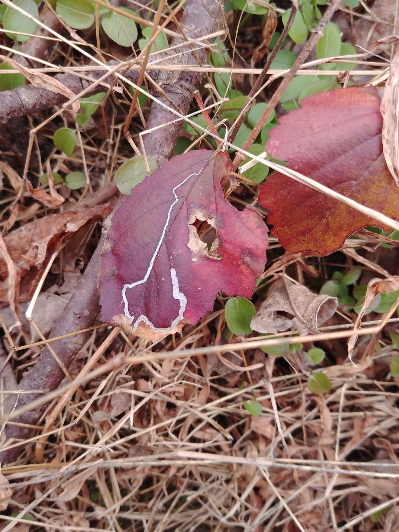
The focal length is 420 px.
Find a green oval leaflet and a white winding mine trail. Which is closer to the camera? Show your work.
Green oval leaflet: pixel (329, 46), depth: about 16.2 cm
White winding mine trail: pixel (173, 273), depth: about 13.7 cm
Compare the depths: 13.7 < 16.2
Answer: white winding mine trail
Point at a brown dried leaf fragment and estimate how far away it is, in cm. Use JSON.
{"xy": [294, 306], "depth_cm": 16.8}
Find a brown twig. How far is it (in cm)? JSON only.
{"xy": [261, 78], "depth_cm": 13.4}
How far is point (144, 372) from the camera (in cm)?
19.0
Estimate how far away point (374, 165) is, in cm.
13.5
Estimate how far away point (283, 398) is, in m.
0.20
